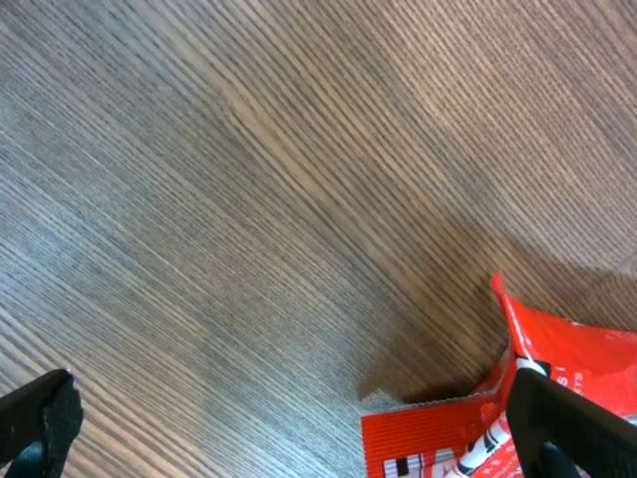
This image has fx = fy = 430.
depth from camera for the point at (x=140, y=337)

18 centimetres

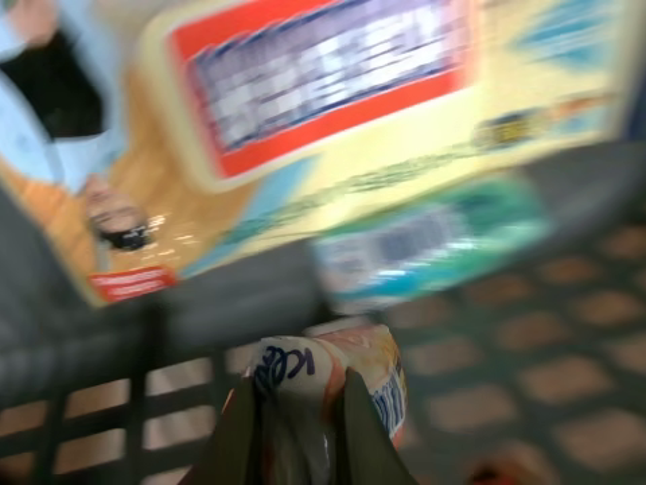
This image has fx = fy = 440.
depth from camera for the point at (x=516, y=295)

18 centimetres

